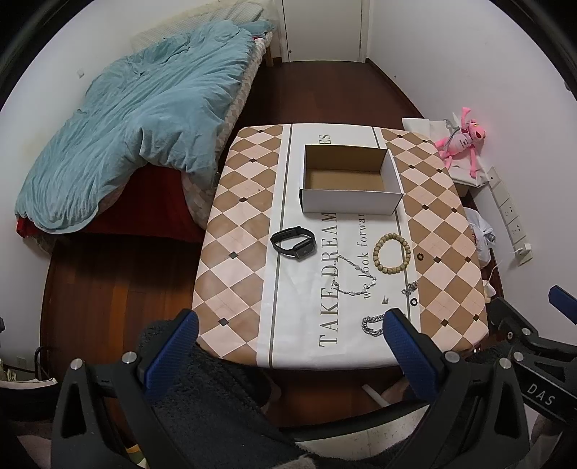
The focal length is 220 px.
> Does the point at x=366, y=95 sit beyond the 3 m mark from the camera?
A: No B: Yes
A: No
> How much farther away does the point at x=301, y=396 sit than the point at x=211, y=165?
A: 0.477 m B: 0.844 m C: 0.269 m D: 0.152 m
D: 0.152 m
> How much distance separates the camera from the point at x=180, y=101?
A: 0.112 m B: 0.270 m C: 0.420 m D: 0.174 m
C: 0.420 m
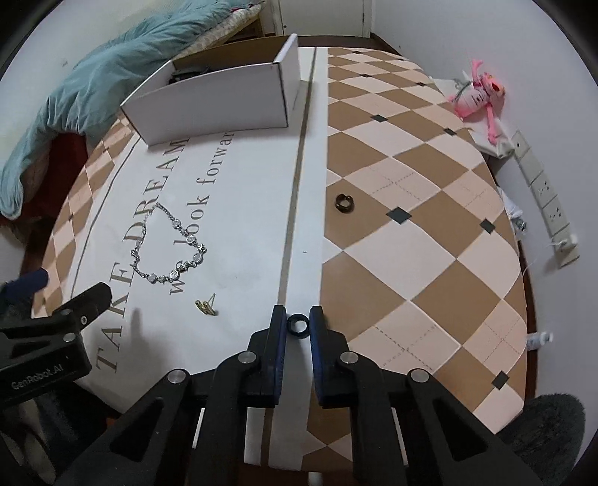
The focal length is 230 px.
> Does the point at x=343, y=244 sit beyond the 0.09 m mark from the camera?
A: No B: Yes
B: Yes
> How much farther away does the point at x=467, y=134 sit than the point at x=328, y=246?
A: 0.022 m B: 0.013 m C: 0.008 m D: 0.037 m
D: 0.037 m
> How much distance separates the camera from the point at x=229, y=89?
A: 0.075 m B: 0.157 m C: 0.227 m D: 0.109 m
B: 0.157 m
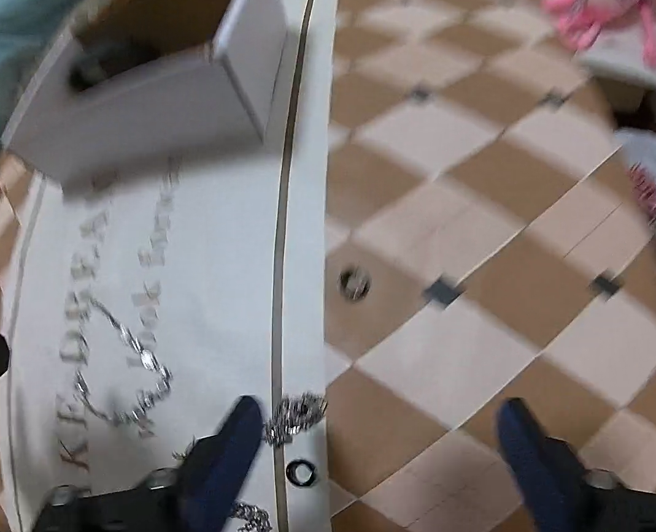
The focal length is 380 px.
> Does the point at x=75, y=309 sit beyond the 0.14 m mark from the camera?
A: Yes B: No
A: Yes
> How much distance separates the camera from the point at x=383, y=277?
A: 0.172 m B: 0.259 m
A: 0.172 m
